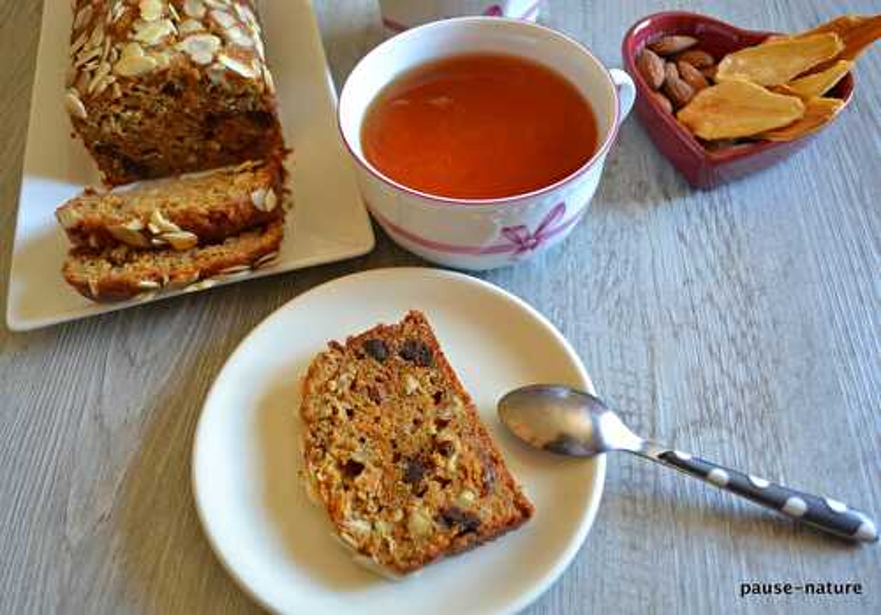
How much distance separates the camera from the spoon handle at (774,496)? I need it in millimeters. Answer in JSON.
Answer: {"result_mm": 454}
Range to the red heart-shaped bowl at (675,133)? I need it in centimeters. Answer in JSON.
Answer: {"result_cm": 53.9}
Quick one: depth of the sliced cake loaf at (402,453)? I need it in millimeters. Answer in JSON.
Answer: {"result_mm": 457}
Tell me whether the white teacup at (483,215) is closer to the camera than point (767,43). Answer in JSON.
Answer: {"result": true}
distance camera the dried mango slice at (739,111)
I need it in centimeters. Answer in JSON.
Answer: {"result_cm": 53.6}
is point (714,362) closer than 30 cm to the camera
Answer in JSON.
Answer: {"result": false}
